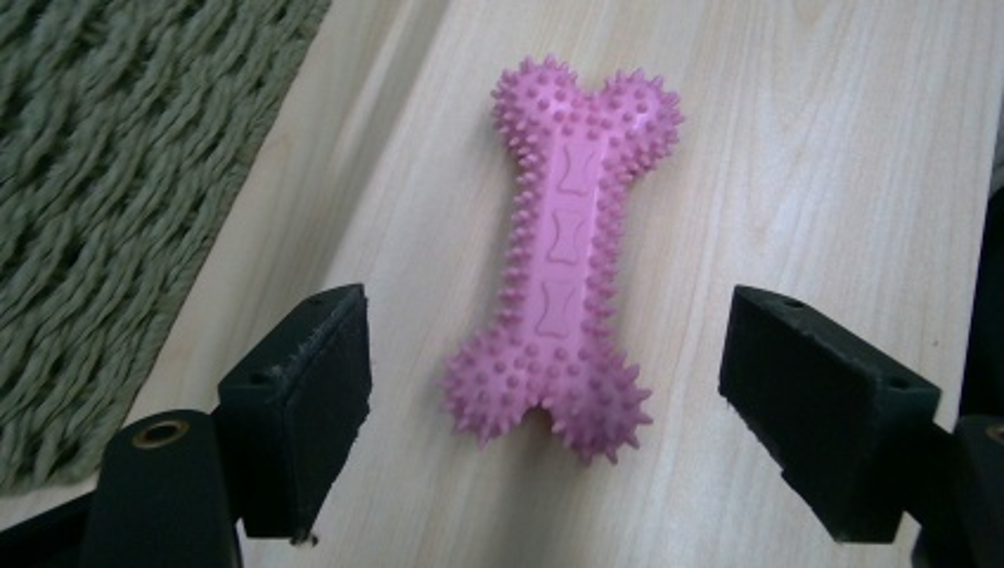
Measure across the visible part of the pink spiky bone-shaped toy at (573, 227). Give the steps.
True span ≈ 9.3 cm
Endpoints: (545, 408), (595, 92)
Apparent span = √((595 − 545)² + (408 − 92)²) = 320 px
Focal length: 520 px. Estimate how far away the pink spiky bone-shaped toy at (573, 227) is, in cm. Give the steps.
Distance = focal length × true span / apparent span = 520 × 9.3 / 320 = 15.1 cm
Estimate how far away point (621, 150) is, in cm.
15.1
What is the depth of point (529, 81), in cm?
15.3
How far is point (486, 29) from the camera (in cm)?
19.0
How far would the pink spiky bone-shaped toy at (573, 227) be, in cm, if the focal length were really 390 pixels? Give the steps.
Distance = focal length × true span / apparent span = 390 × 9.3 / 320 = 11.3 cm
